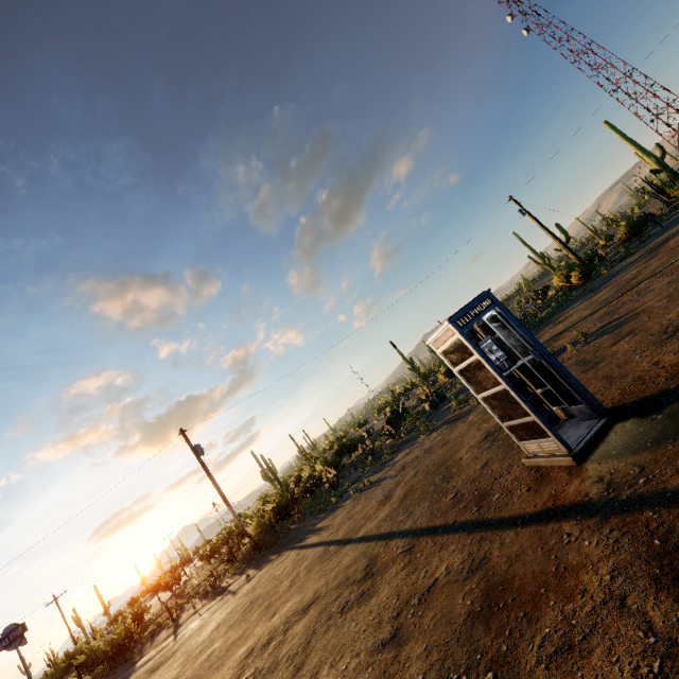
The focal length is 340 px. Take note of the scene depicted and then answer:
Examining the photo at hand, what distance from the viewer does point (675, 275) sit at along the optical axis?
31.6 ft

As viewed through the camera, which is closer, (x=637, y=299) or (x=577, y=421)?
(x=577, y=421)

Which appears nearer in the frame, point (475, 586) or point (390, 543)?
point (475, 586)

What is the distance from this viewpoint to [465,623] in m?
3.65

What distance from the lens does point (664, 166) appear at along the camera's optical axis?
27859 mm

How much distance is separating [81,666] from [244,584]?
1621cm

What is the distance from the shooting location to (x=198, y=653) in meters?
9.41

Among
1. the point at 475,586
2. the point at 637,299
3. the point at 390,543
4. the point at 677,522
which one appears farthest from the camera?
the point at 637,299

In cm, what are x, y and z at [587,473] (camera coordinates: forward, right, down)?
(442, 323, 175)

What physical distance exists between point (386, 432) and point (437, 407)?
138 inches

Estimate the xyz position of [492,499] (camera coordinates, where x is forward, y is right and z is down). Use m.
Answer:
(5.66, 2.55, 2.66)

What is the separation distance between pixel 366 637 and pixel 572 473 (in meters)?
3.60

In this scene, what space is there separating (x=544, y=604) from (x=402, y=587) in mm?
2558

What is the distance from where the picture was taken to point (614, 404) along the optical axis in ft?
18.0

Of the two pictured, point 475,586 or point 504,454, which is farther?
point 504,454

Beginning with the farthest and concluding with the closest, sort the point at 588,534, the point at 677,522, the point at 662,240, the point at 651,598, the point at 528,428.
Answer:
the point at 662,240
the point at 528,428
the point at 588,534
the point at 677,522
the point at 651,598

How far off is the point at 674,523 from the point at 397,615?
11.4ft

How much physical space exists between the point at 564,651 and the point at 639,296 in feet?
38.0

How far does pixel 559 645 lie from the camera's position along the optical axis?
273cm

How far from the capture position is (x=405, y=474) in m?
11.4

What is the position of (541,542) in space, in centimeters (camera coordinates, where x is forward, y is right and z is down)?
(392, 233, 235)

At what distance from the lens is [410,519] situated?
7.37 meters

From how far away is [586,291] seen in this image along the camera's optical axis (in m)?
19.8
